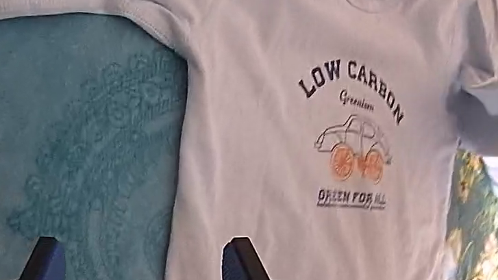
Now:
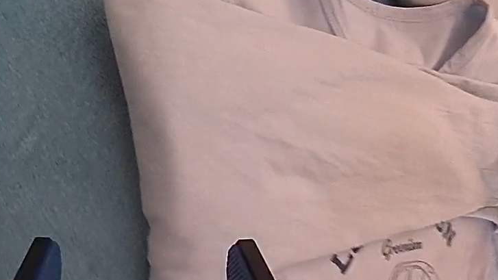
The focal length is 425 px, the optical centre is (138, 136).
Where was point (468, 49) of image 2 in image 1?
out of view
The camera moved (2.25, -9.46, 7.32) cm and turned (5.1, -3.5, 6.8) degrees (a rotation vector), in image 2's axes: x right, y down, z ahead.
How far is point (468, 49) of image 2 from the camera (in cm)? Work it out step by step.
In image 1: out of view, so can't triangulate
Estimated depth ≈ 24.3 cm
